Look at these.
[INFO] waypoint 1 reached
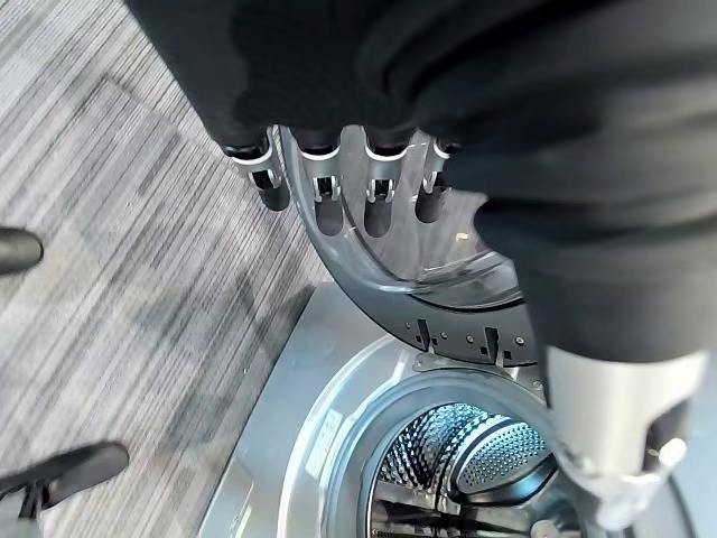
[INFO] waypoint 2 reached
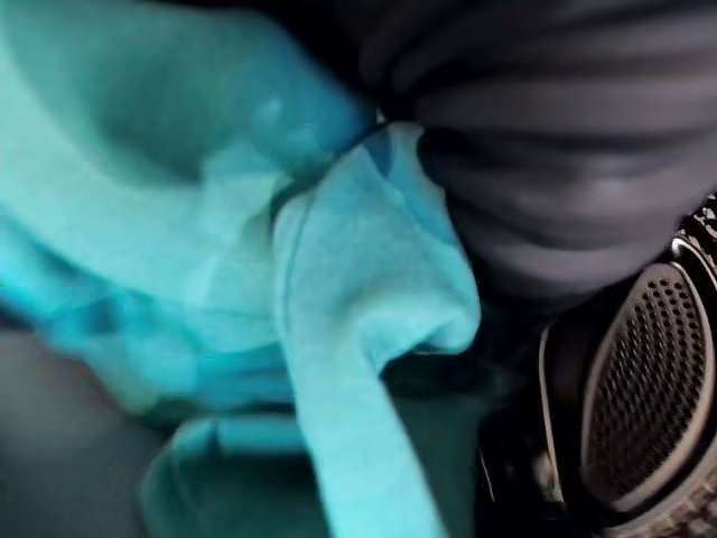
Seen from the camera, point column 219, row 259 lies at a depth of 71 mm.
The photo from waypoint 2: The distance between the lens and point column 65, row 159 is 67 mm.
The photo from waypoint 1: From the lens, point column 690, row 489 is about 251 mm away.
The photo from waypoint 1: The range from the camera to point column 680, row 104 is 39 mm.
